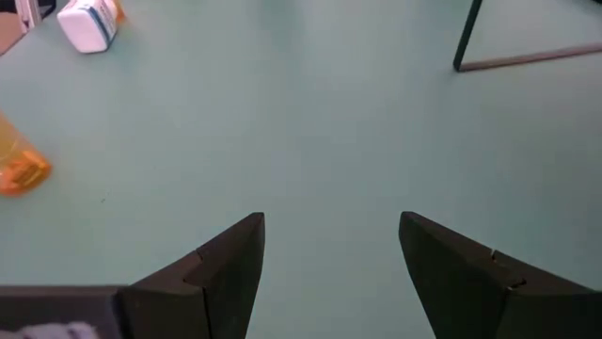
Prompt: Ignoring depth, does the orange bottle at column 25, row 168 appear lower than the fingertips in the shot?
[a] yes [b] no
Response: b

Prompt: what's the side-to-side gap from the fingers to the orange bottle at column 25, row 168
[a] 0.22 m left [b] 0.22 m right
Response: a

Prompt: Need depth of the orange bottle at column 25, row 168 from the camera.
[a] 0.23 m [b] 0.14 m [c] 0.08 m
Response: a

